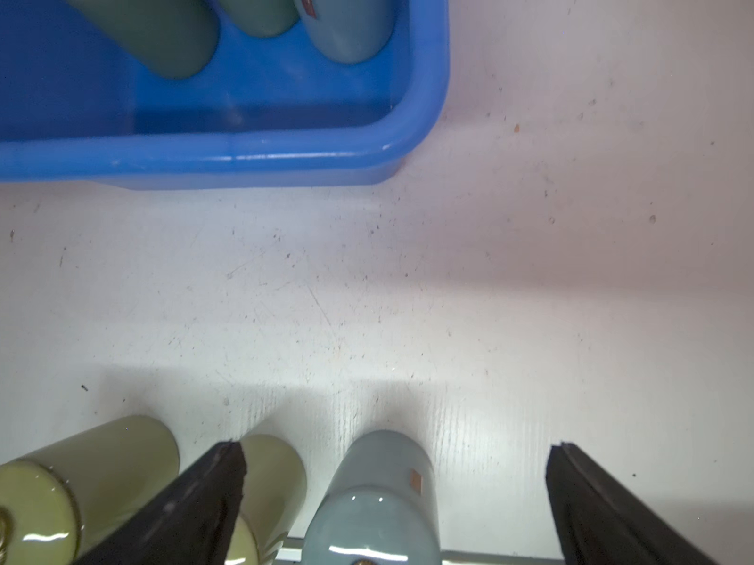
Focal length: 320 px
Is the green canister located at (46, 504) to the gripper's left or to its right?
I'd say left.

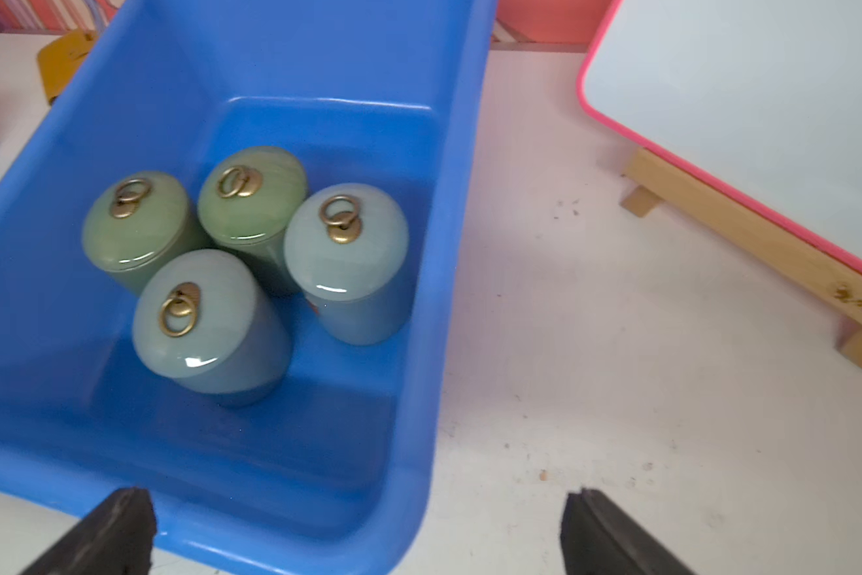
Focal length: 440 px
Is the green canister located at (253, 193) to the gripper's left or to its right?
I'd say left.

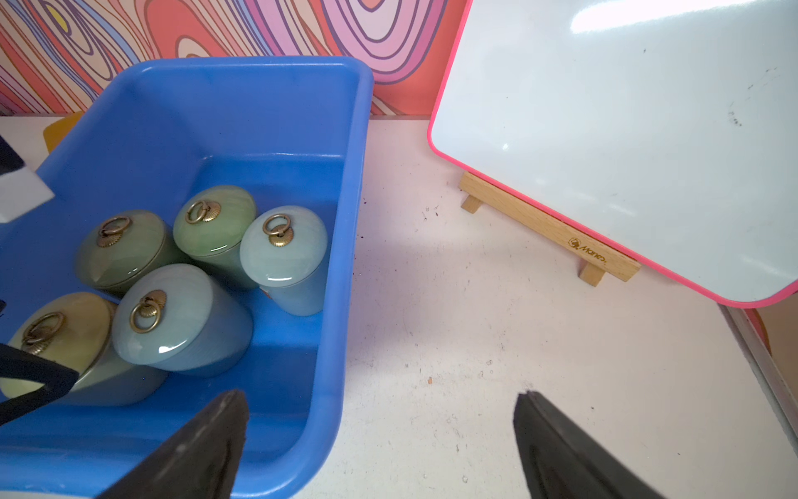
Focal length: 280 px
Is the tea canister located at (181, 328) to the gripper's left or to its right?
I'd say left.

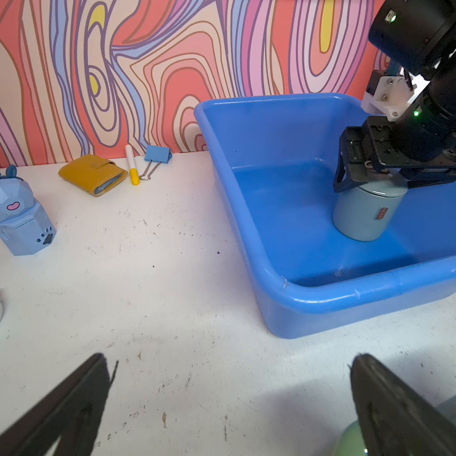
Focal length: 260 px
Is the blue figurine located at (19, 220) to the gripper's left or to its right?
I'd say left.

